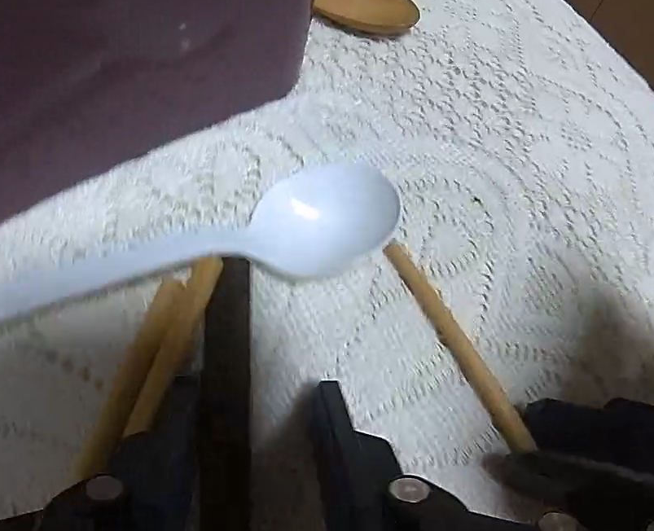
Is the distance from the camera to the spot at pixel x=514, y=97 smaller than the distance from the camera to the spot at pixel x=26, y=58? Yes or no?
no

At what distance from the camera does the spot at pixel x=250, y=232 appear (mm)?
138

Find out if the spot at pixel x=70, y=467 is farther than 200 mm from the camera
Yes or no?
no

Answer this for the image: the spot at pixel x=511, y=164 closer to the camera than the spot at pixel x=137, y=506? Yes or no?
no

